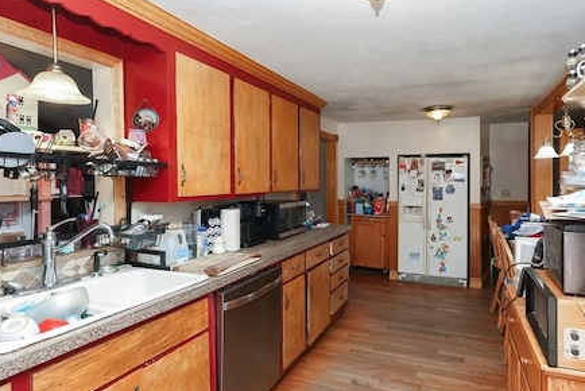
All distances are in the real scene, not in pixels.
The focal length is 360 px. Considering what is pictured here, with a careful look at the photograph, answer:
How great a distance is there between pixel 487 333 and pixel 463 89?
226 cm

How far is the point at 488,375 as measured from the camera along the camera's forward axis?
2.47 meters

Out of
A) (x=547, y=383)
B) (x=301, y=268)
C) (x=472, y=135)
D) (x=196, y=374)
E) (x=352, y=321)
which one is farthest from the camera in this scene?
(x=472, y=135)

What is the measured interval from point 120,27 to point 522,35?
2.15 m

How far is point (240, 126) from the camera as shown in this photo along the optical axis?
264cm

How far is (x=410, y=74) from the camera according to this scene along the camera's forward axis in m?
2.82

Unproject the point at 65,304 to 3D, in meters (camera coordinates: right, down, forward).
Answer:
(-0.90, 0.43, 1.54)

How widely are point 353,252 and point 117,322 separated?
4383 millimetres

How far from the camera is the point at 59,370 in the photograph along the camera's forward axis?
122cm

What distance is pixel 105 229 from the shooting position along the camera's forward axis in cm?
182

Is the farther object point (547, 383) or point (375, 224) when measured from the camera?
point (375, 224)

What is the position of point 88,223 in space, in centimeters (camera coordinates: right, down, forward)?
(-108, 15, 205)

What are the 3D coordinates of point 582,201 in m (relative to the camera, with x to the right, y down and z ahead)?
(0.93, 0.02, 1.07)

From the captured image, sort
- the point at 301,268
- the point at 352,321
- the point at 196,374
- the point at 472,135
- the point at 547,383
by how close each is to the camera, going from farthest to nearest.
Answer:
1. the point at 472,135
2. the point at 352,321
3. the point at 301,268
4. the point at 196,374
5. the point at 547,383

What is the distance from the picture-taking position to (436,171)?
15.5 feet

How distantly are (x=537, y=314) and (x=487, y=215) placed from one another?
4.36 metres

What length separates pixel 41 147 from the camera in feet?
5.70

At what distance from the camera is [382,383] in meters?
2.47

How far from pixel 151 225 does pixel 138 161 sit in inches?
13.6

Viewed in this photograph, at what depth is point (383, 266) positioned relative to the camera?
5.23m

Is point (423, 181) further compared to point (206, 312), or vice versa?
point (423, 181)

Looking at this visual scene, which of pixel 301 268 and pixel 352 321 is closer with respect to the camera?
pixel 301 268

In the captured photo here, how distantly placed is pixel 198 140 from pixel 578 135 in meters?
2.44
